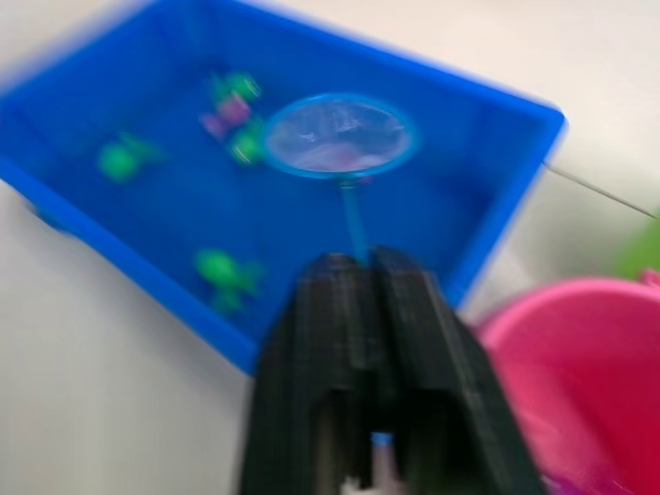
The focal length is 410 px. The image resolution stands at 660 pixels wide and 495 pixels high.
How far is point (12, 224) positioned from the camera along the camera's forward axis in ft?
0.843

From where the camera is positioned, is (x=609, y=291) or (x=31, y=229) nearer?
(x=609, y=291)

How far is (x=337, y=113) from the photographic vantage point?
0.715ft

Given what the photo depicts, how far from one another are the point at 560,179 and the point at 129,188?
28.3 cm

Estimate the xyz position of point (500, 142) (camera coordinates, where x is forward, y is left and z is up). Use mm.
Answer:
(231, -98, 58)

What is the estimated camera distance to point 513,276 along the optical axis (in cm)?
22.8

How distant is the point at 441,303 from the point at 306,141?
0.167 metres

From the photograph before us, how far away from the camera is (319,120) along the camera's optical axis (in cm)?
21.9

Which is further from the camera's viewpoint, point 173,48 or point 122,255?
point 173,48

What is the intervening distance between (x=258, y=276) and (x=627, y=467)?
19.3cm

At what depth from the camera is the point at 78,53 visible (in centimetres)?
25.3

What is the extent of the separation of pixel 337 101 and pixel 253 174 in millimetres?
77

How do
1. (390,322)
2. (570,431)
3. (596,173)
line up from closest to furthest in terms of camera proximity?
(390,322) → (570,431) → (596,173)

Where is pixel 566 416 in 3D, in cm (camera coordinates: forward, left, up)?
(18.8, -11.1, -8.1)

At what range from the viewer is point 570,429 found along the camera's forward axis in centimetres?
18.6

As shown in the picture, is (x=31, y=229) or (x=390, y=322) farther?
(x=31, y=229)

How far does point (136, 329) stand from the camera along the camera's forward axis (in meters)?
0.221

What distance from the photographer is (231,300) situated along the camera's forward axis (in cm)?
21.9

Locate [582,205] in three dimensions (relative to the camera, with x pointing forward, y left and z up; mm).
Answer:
(252, -159, 24)

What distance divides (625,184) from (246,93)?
0.876 feet

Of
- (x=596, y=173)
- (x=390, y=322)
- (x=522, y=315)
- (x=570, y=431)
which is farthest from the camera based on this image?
(x=596, y=173)

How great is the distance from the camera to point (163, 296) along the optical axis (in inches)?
6.46

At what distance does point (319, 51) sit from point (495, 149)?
12.4 cm
